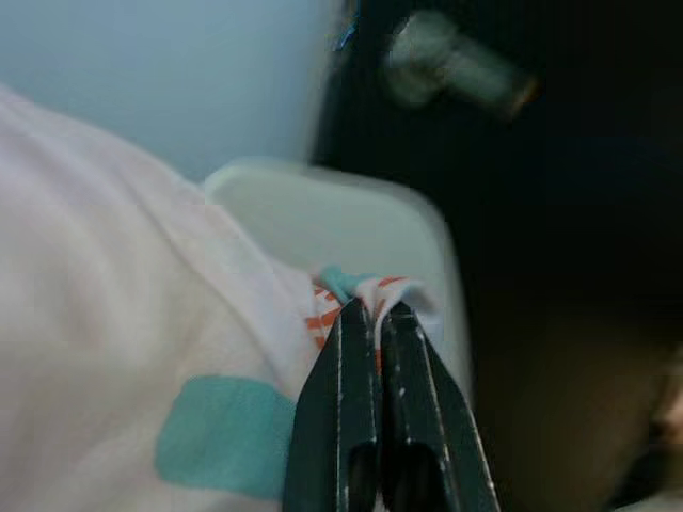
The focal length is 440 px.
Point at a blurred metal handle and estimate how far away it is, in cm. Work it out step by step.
Position in the image: (453, 59)
Opposite edges: (391, 38), (511, 120)
Size in pixels = √((511 − 391)² + (120 − 38)²) = 145 px
True size ≈ 14.6 cm
Distance = focal length × true size ÷ size in pixels = 440 × 14.6 ÷ 145 = 44.3 cm
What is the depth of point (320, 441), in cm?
6.6
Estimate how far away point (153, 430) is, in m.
0.081
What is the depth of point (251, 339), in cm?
9.6
